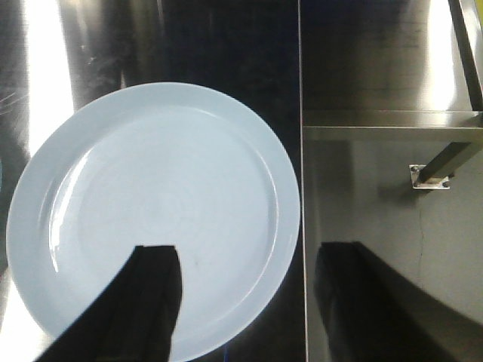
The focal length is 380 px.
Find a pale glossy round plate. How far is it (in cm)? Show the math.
Position in the image: (160, 164)
Endpoints: (17, 188), (294, 246)
Apparent size = sqrt((294 - 17)^2 + (246 - 188)^2) = 283 px
Actual size: about 18.4 cm
Depth = focal length * actual size / apparent size = 380 * 18.4 / 283 = 24.7 cm
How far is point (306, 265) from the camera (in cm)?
24.2
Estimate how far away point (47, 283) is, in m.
0.234
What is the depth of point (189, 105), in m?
0.281
